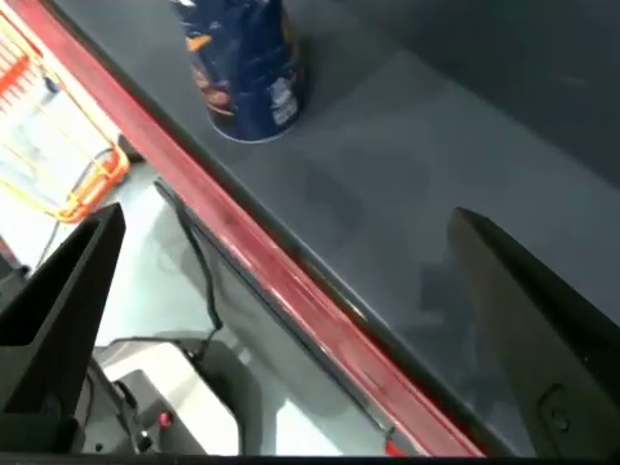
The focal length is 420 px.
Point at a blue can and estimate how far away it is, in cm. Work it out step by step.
Position in the image: (248, 71)
Edges: (194, 77), (298, 49)
Apparent size = sqrt((298 - 194)**2 + (77 - 49)**2) = 108 px
Physical size ~ 6.2 cm
Distance = focal length * physical size / apparent size = 420 * 6.2 / 108 = 24.1 cm
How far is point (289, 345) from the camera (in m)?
1.099
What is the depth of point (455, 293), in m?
0.228
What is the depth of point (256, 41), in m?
0.221
